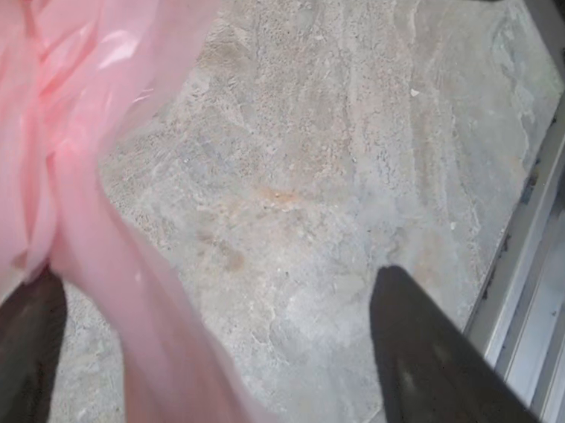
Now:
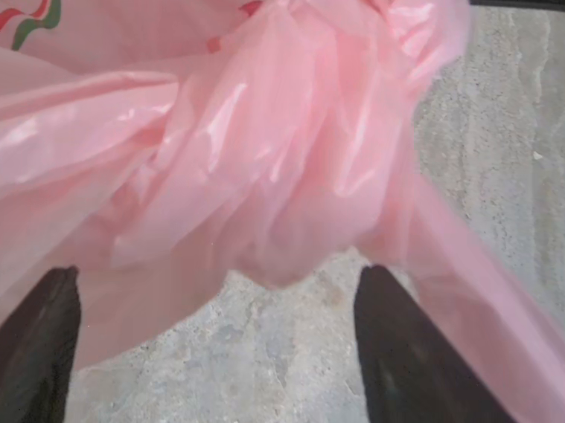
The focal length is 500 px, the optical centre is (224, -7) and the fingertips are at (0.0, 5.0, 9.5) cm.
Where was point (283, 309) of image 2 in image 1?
[189, 283]
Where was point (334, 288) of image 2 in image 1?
[235, 253]
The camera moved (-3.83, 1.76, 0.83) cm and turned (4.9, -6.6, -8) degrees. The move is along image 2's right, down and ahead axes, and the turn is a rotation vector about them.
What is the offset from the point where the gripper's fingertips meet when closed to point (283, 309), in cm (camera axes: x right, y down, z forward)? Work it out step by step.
In image 1: (189, 283)
Lens distortion: small
Corrected for the turn = (189, 283) rotated by (-4.9, 6.6, 8) degrees = (201, 337)
Parallax in x = 201 − 283 = -82 px
Pixels from centre = 201 − 224 = -23 px
Depth = (focal length × move right − pixels from centre × move ahead) / parallax = (500 × (-3.83) − (-23) × 0.83) / (-82) = (-1915 − (-19.09)) / (-82) = -1895.91 / (-82) = 23.1 cm
Right of the camera ≈ 2.7 cm
Down from the camera ≈ 13.6 cm
Offset = (right, down, depth) − fingertips = (2.7, 13.6, 23.1) − (0.0, 5.0, 9.5) = (2.7, 8.6, 13.6) cm
Would closing now pinch that exact spot? no
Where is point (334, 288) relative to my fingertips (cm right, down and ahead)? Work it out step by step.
In image 1: (235, 253)
Lens distortion: small
Corrected for the turn = (235, 253) rotated by (-4.9, 6.6, 8) degrees = (253, 314)
Parallax in x = 253 − 334 = -81 px
Pixels from centre = 253 − 224 = 29 px
Depth = (focal length × move right − pixels from centre × move ahead) / parallax = (500 × (-3.83) − 29 × 0.83) / (-81) = (-1915 − 24.07) / (-81) = -1939.07 / (-81) = 23.9 cm
Right of the camera ≈ 5.3 cm
Down from the camera ≈ 13.1 cm
Offset = (right, down, depth) − fingertips = (5.3, 13.1, 23.9) − (0.0, 5.0, 9.5) = (5.3, 8.1, 14.4) cm
Would closing now pinch that exact spot? no
